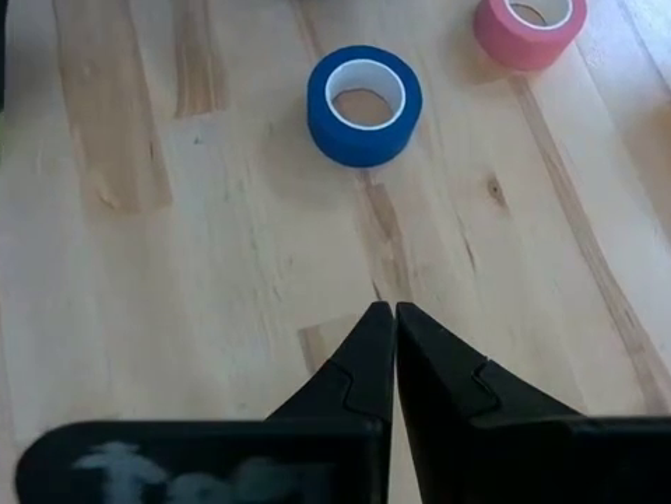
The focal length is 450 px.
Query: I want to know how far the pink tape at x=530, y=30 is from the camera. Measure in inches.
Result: Close to 10.0 inches.
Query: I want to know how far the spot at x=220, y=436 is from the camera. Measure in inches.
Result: Close to 1.4 inches.
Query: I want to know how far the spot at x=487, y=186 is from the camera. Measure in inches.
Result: Close to 10.0 inches.
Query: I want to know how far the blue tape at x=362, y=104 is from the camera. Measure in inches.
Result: Close to 10.3 inches.
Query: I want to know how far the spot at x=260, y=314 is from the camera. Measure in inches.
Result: Close to 9.0 inches.
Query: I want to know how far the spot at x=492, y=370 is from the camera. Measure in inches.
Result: Close to 2.8 inches.
